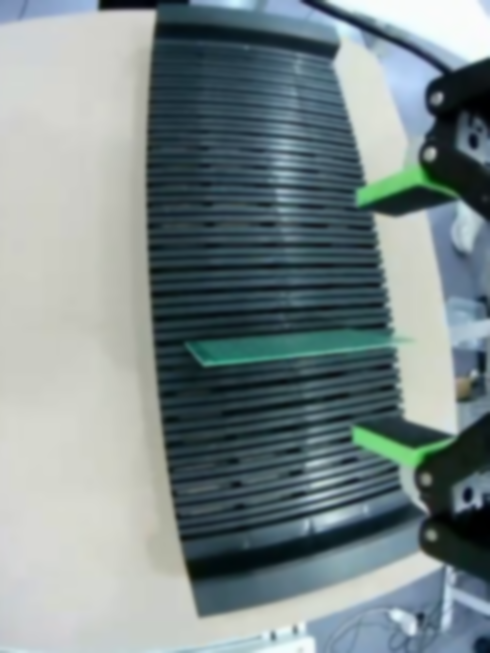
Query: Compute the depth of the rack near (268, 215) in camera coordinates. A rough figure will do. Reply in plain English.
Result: The camera is separated from the rack near (268, 215) by 270 millimeters.
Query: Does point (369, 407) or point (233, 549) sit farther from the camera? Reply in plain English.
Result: Between point (233, 549) and point (369, 407), the one that lies farther from the camera is point (369, 407).
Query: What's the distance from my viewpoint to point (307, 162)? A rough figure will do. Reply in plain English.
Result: Point (307, 162) has a depth from the camera of 286 millimeters.
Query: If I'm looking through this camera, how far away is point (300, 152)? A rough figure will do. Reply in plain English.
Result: Looking through the camera, point (300, 152) is about 286 millimeters away.
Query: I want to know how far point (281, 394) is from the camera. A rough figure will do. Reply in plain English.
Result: The estimated depth of point (281, 394) from the camera is 252 millimeters.
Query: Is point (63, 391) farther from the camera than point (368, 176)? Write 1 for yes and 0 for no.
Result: 0
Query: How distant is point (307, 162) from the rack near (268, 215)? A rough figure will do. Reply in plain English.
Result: Measured point to point, the rack near (268, 215) and point (307, 162) are 64 millimeters apart.
